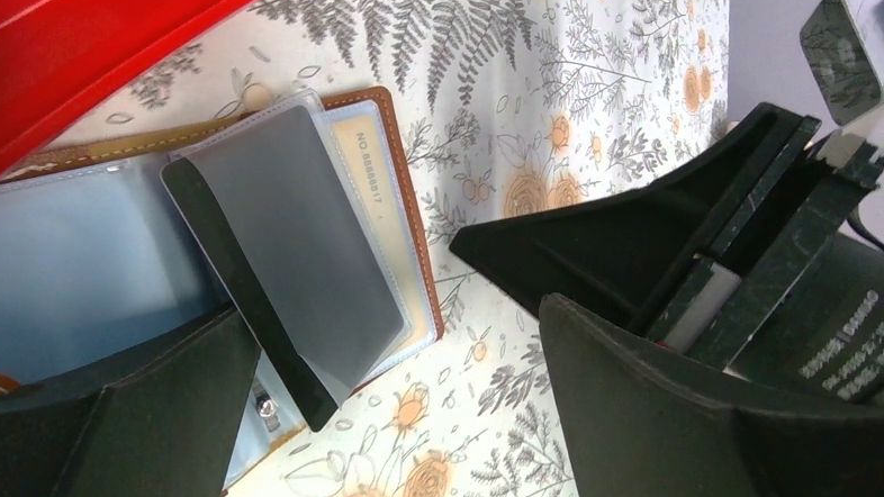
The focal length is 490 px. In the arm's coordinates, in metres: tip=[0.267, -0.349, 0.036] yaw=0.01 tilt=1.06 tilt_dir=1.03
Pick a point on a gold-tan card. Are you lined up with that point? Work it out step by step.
Gold-tan card: at (363, 187)
Going straight down, the gripper lands at: (373, 297)
Offset right in the image ~ 0.004 m
Offset up in the image ~ 0.037 m
Image right, in the arm's axes = (cos(yaw), sin(yaw)) = (cos(0.01), sin(0.01)) = (1.000, 0.010)
Image up, in the arm's axes = (-sin(yaw), cos(yaw)) = (-0.010, 1.000)
Move = offset right * image right + offset up * image up = 0.004 * (1.000, 0.010) + 0.037 * (-0.010, 1.000) = (0.004, 0.037) m
New position = tip + move = (0.267, -0.349) + (0.004, 0.037) = (0.271, -0.312) m
Distance to move = sqrt(0.004**2 + 0.037**2) = 0.037 m
Lined up (within 0.02 m)? 0.037 >= 0.02, so no
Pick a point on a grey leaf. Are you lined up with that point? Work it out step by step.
Grey leaf: at (278, 237)
Going straight down, the gripper lands at: (373, 297)
Offset right in the image ~ -0.035 m
Offset up in the image ~ 0.020 m
Image right, in the arm's axes = (cos(yaw), sin(yaw)) = (cos(0.01), sin(0.01)) = (1.000, 0.010)
Image up, in the arm's axes = (-sin(yaw), cos(yaw)) = (-0.010, 1.000)
Move = offset right * image right + offset up * image up = -0.035 * (1.000, 0.010) + 0.020 * (-0.010, 1.000) = (-0.035, 0.020) m
New position = tip + move = (0.267, -0.349) + (-0.035, 0.020) = (0.232, -0.329) m
Distance to move = sqrt((-0.035)**2 + 0.020**2) = 0.040 m
Lined up (within 0.02 m)? 0.040 >= 0.02, so no
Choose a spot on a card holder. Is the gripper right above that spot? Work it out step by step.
Card holder: at (75, 260)
Going straight down, the gripper lands at: (373, 297)
Offset right in the image ~ -0.081 m
Offset up in the image ~ 0.016 m
Image right, in the arm's axes = (cos(yaw), sin(yaw)) = (cos(0.01), sin(0.01)) = (1.000, 0.010)
Image up, in the arm's axes = (-sin(yaw), cos(yaw)) = (-0.010, 1.000)
Move = offset right * image right + offset up * image up = -0.081 * (1.000, 0.010) + 0.016 * (-0.010, 1.000) = (-0.081, 0.015) m
New position = tip + move = (0.267, -0.349) + (-0.081, 0.015) = (0.186, -0.334) m
Distance to move = sqrt((-0.081)**2 + 0.015**2) = 0.082 m
Lined up (within 0.02 m)? 0.082 >= 0.02, so no
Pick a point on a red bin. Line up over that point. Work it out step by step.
Red bin: at (43, 45)
Going straight down, the gripper lands at: (373, 297)
Offset right in the image ~ -0.089 m
Offset up in the image ~ 0.055 m
Image right, in the arm's axes = (cos(yaw), sin(yaw)) = (cos(0.01), sin(0.01)) = (1.000, 0.010)
Image up, in the arm's axes = (-sin(yaw), cos(yaw)) = (-0.010, 1.000)
Move = offset right * image right + offset up * image up = -0.089 * (1.000, 0.010) + 0.055 * (-0.010, 1.000) = (-0.090, 0.054) m
New position = tip + move = (0.267, -0.349) + (-0.090, 0.054) = (0.177, -0.295) m
Distance to move = sqrt((-0.090)**2 + 0.054**2) = 0.105 m
Lined up already (within 0.02 m)? 0.105 >= 0.02, so no
